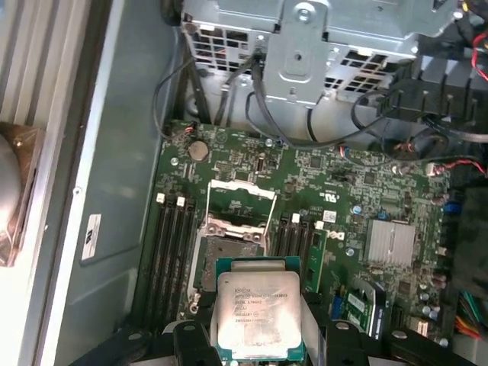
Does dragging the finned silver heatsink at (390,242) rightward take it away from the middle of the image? Yes.
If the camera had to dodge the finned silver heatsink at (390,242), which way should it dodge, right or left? Left.
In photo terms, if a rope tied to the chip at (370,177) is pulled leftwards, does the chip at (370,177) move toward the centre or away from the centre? Toward the centre.
